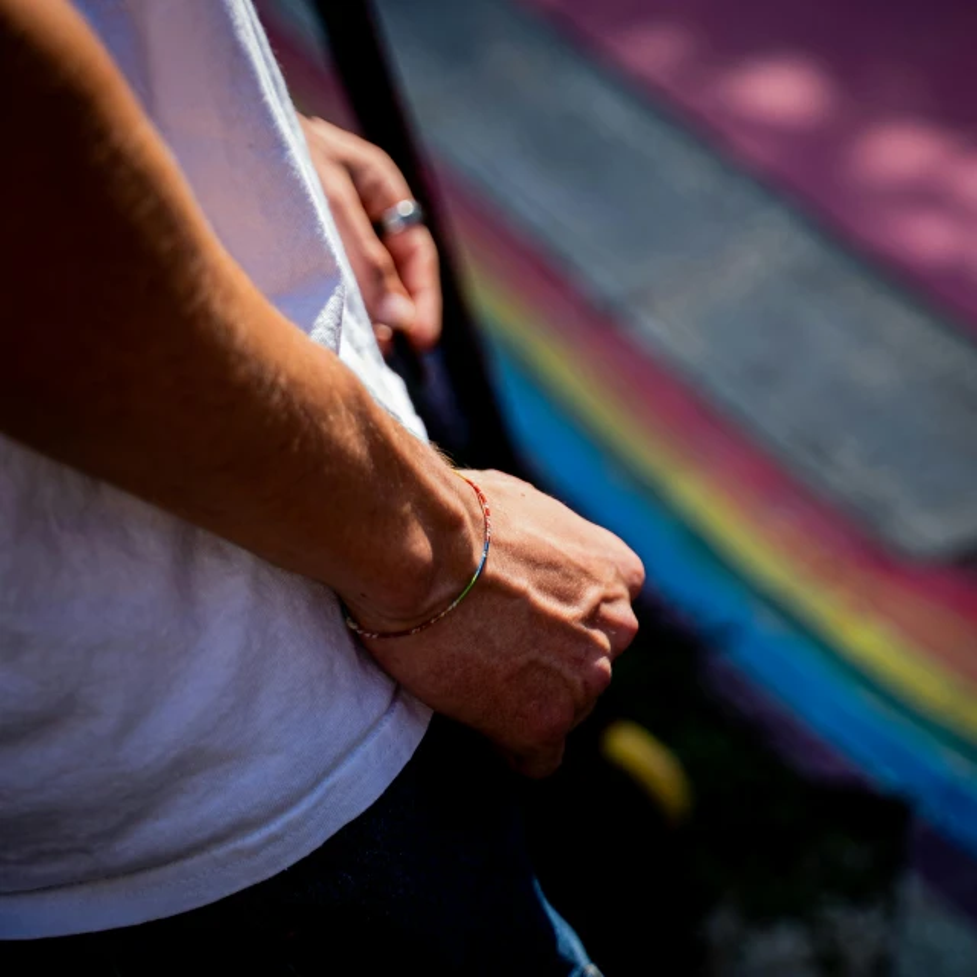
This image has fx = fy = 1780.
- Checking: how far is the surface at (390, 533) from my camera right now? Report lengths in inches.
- Looking through the camera, the surface at (390, 533) is about 20.3 in away.
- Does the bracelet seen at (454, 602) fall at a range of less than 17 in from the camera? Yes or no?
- no
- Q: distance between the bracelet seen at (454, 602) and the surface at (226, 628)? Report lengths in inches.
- A straight line from the bracelet seen at (454, 602) to the surface at (226, 628) would be 3.0 in long.
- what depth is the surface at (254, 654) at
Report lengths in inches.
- The camera is separated from the surface at (254, 654) by 20.2 in.
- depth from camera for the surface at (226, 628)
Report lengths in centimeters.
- The camera sees the surface at (226, 628) at a depth of 50.8 cm.
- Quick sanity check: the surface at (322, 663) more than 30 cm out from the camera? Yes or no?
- yes
